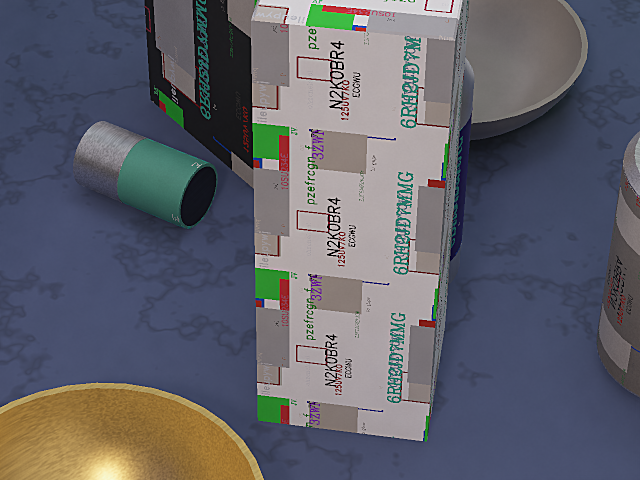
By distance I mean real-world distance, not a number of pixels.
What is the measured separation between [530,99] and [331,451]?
0.253 m

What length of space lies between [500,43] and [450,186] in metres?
0.265

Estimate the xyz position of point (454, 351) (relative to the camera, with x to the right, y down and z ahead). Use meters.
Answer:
(0.059, 0.049, 0.830)

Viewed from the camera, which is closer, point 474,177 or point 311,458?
point 311,458

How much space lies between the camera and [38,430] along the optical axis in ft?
2.461

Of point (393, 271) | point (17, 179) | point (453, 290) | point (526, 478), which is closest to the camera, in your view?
point (393, 271)

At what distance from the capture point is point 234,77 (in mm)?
879

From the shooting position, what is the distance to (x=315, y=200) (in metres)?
0.710

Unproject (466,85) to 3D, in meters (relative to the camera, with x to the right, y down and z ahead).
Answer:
(0.062, -0.065, 0.794)

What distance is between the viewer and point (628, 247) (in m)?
0.766

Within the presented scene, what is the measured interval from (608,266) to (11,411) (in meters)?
0.256

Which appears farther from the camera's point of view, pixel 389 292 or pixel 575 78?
pixel 575 78

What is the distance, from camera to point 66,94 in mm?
966

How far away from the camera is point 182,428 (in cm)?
74.8

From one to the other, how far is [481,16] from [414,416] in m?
0.293

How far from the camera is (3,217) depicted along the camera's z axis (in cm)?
89.4

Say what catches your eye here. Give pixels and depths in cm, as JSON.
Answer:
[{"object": "battery", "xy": [145, 174], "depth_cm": 87.4}]

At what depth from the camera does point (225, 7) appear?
2.816ft
